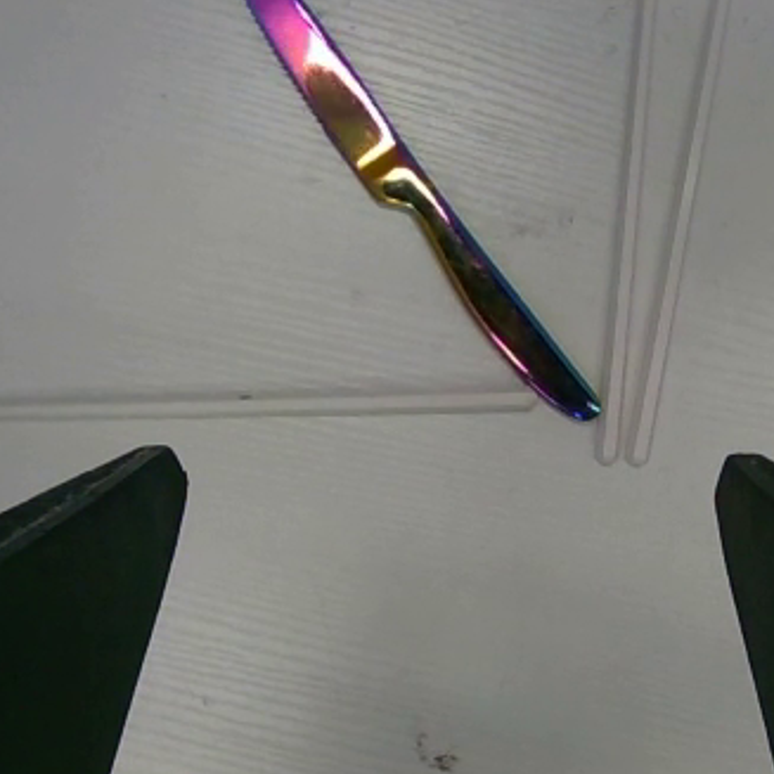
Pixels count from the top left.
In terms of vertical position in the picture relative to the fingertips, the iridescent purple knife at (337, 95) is further up.
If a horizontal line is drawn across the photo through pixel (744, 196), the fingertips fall below it.
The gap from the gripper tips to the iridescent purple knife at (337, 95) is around 0.20 m.
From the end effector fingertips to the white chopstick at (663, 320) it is 0.18 m.
